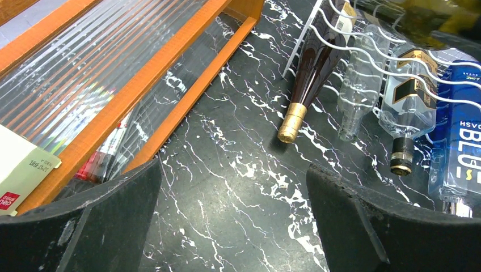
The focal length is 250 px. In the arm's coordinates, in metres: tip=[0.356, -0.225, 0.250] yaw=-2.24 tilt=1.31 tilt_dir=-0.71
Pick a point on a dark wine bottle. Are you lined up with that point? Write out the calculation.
Dark wine bottle: pixel (319, 59)
Where the gripper would land if it went straight down: (210, 216)
Offset right in the image ≈ 0.172 m
Offset up in the image ≈ 0.256 m
Image right, in the arm's axes = (cos(yaw), sin(yaw)) = (cos(-2.24), sin(-2.24)) = (-0.620, -0.784)
Image up, in the arm's axes = (-sin(yaw), cos(yaw)) = (0.784, -0.620)
Move = offset right × image right + offset up × image up = 0.172 × (-0.620, -0.784) + 0.256 × (0.784, -0.620) = (0.094, -0.294) m
New position = tip + move = (0.356, -0.225) + (0.094, -0.294) = (0.450, -0.519) m
Length of the move = √(0.094² + (-0.294)²) = 0.309 m
Lined up (within 0.02 m)? 0.309 ≥ 0.02, so no
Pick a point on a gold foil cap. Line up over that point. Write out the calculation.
Gold foil cap: pixel (291, 126)
Where the gripper would land if it went straight down: (210, 216)
Offset right in the image ≈ 0.116 m
Offset up in the image ≈ 0.132 m
Image right, in the arm's axes = (cos(yaw), sin(yaw)) = (cos(-2.24), sin(-2.24)) = (-0.620, -0.784)
Image up, in the arm's axes = (-sin(yaw), cos(yaw)) = (0.784, -0.620)
Move = offset right × image right + offset up × image up = 0.116 × (-0.620, -0.784) + 0.132 × (0.784, -0.620) = (0.032, -0.173) m
New position = tip + move = (0.356, -0.225) + (0.032, -0.173) = (0.388, -0.398) m
Length of the move = √(0.032² + (-0.173)²) = 0.176 m
Lined up to begin with (within 0.02 m)? 0.176 ≥ 0.02, so no
